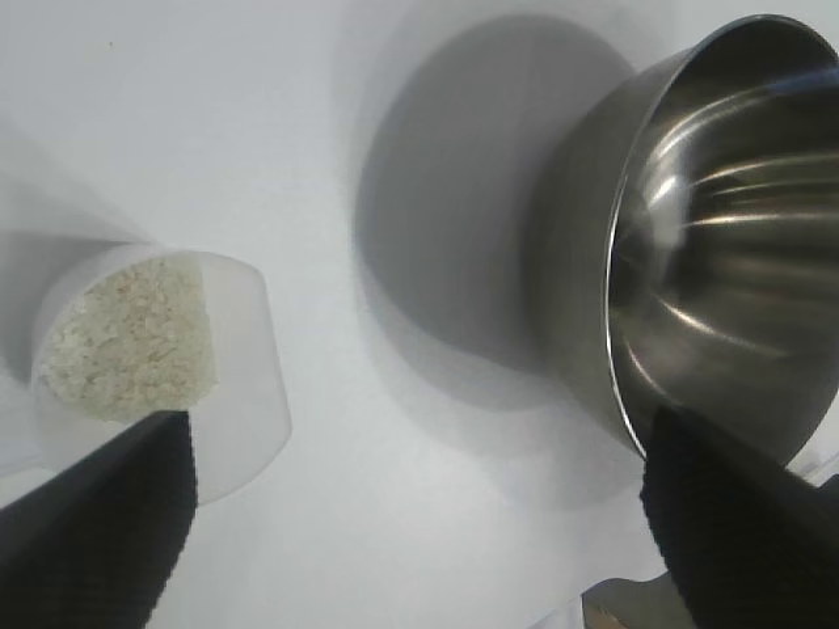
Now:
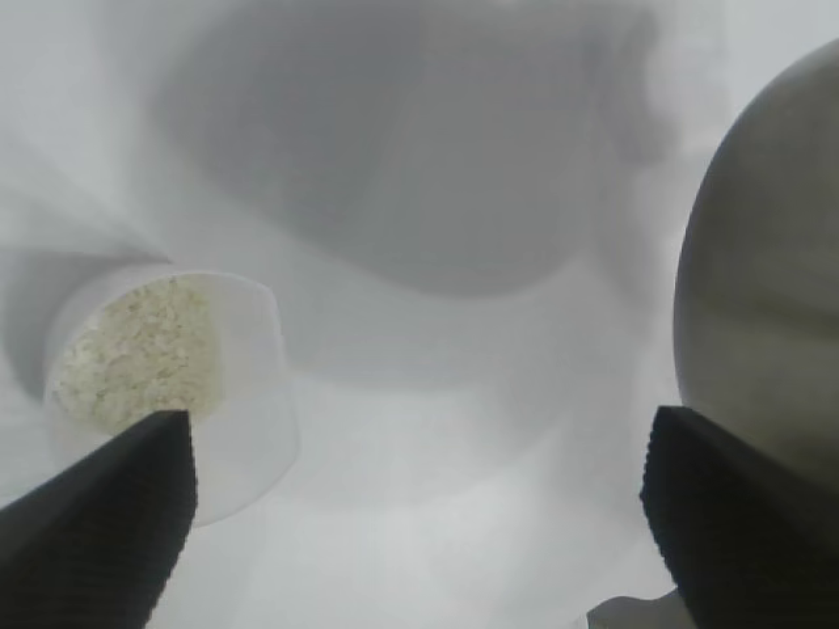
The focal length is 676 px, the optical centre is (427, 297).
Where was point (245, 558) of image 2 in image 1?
[239, 542]
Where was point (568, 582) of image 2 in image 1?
[561, 564]
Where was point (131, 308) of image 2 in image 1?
[120, 291]
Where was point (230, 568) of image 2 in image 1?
[223, 551]
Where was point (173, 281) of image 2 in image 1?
[163, 264]
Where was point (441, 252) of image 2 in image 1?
[434, 235]
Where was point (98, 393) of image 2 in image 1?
[88, 377]
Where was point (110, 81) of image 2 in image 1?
[96, 60]
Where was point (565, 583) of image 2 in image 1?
[559, 565]
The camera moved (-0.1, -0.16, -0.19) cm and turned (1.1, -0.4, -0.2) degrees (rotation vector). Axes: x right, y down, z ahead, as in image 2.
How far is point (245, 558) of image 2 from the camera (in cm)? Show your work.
Same point in image 1: (239, 542)
Lens distortion: small
Corrected for the turn = (239, 542) rotated by (-1.1, 0.4, 0.2) degrees = (242, 556)
Disparity in x = 242 − 245 = -3 px, too small to triangulate
Estimated depth ≈ 29.5 cm
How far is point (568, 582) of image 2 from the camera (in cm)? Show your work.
Same point in image 1: (561, 564)
Lens distortion: small
Corrected for the turn = (561, 564) rotated by (-1.1, 0.4, 0.2) degrees = (566, 580)
Disparity in x = 566 − 568 = -2 px, too small to triangulate
Estimated depth ≈ 41.2 cm
